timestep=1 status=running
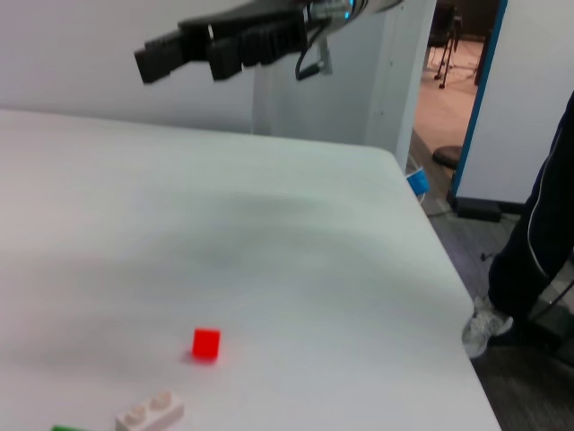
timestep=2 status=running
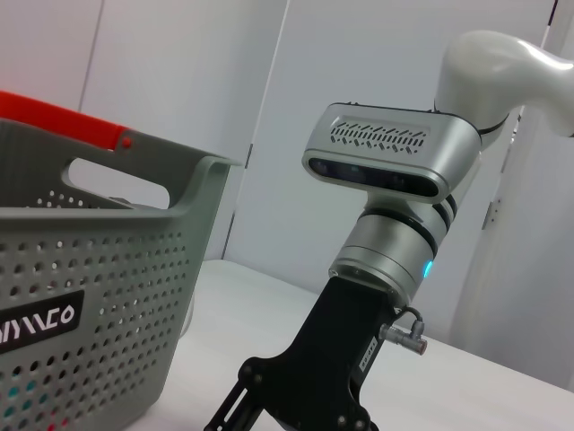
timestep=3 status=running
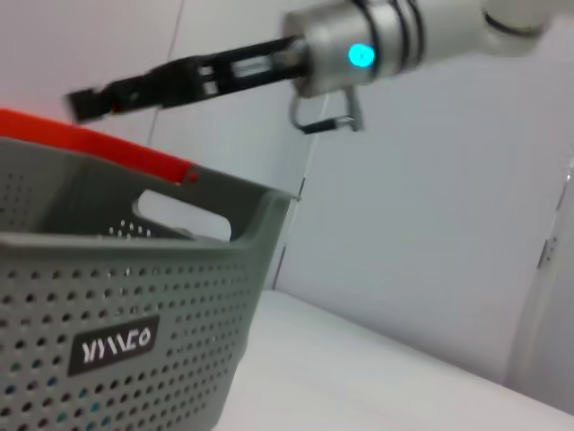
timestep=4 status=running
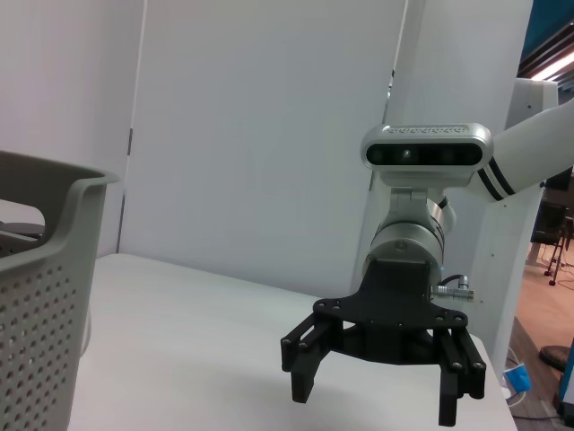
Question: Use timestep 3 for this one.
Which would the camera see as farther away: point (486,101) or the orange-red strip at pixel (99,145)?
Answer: Point (486,101).

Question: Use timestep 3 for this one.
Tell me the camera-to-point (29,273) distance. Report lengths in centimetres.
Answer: 22.6 centimeters.

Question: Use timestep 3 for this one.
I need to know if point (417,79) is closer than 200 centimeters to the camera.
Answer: Yes.

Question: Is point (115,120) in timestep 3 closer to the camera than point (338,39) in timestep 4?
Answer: Yes.

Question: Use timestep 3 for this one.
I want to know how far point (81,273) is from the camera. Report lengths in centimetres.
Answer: 24.8 centimeters.

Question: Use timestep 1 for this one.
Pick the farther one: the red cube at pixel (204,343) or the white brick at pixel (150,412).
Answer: The red cube.

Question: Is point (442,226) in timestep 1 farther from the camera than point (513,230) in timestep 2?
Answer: Yes.

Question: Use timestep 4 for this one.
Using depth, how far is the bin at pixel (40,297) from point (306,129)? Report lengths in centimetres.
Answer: 59.3 centimeters.

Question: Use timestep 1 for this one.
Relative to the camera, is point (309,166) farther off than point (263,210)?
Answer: Yes.

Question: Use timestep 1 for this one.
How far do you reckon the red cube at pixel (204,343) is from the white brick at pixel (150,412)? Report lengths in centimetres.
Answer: 6.1 centimeters.

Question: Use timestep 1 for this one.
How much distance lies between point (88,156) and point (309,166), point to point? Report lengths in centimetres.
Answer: 25.9 centimeters.

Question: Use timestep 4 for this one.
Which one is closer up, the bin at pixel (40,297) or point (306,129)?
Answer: The bin at pixel (40,297).

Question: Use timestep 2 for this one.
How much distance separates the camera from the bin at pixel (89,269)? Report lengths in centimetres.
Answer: 28.0 centimeters.

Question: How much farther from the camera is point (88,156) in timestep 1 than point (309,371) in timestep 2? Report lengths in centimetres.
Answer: 32.6 centimeters.

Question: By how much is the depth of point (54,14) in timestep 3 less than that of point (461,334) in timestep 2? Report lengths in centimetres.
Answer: 36.3 centimeters.

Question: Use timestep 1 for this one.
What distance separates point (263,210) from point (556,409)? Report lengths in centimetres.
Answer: 100.3 centimeters.

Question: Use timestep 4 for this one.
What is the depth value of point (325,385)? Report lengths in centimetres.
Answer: 55.9 centimeters.

